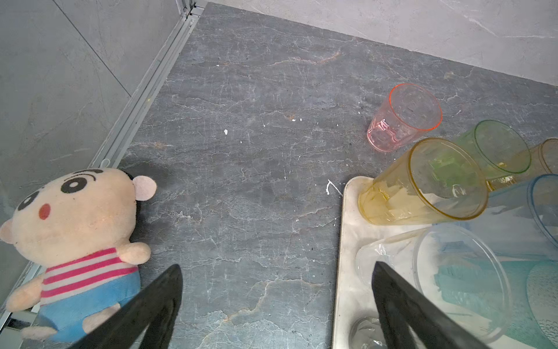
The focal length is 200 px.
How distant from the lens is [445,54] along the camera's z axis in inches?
19.22

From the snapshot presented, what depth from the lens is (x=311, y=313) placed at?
264 mm

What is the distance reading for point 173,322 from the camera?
8.9cm

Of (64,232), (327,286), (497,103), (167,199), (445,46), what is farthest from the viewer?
(445,46)

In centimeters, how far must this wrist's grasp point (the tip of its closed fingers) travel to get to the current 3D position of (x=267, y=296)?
20.8

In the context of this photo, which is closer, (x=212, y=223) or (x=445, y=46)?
(x=212, y=223)

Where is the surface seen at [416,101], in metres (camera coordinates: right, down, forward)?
(0.229, -0.103, 0.324)

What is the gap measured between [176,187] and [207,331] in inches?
7.50

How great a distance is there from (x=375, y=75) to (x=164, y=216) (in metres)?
0.49

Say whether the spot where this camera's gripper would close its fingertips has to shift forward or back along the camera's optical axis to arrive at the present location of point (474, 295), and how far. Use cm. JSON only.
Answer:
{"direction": "forward", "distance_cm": 7.7}

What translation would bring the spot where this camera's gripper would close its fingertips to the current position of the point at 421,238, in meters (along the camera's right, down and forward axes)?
(0.126, 0.008, 0.076)

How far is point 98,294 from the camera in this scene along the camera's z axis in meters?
0.20

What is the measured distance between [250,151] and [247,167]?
28 mm

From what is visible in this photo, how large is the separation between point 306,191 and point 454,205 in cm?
18.5

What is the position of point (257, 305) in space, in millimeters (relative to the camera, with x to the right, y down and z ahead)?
(-28, 174, 263)

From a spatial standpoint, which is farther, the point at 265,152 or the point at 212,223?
the point at 265,152

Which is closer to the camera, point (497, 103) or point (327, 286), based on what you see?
point (327, 286)

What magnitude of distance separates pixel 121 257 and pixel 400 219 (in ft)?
1.09

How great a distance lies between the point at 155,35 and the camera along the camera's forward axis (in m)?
0.44

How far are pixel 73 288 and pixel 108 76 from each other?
0.33 metres

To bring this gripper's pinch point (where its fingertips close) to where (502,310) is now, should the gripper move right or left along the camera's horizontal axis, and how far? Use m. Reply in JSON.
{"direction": "right", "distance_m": 0.181}

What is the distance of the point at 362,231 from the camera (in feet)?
1.01

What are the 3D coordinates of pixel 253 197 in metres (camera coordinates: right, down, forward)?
(-0.040, 0.046, 0.314)

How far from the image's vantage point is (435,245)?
17.4 cm

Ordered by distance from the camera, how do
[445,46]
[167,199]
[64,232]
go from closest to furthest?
[64,232]
[167,199]
[445,46]

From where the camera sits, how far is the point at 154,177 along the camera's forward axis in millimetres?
312

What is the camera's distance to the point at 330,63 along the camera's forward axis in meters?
0.44
